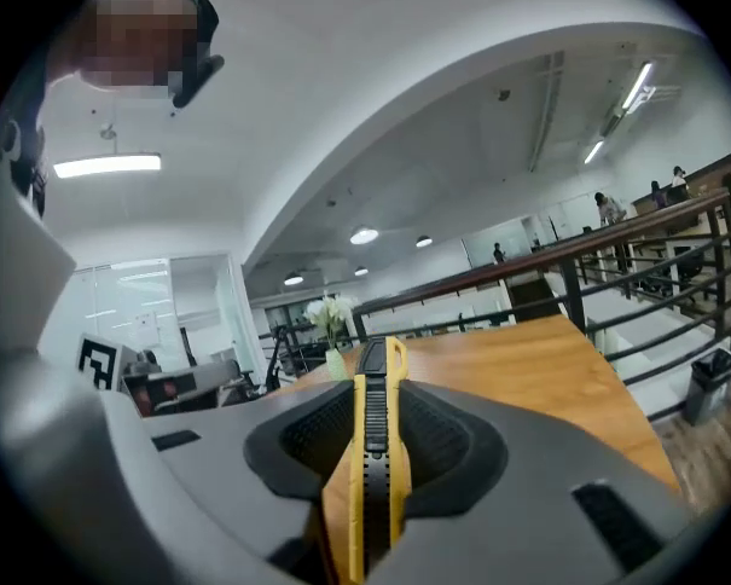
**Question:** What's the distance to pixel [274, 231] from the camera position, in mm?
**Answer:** ~2041 millimetres

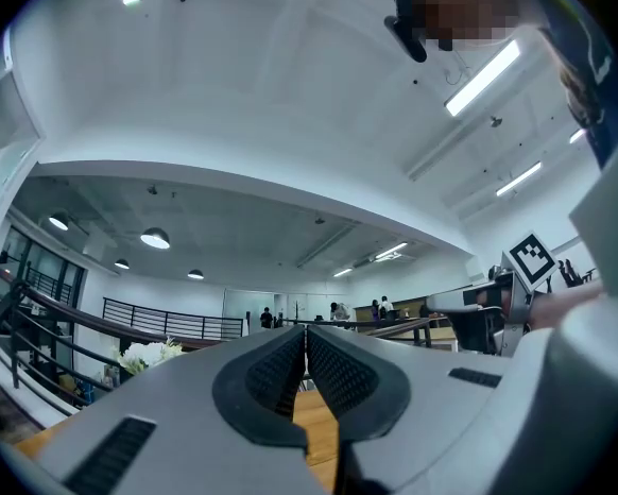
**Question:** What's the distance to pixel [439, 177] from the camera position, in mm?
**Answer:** ~2894 millimetres

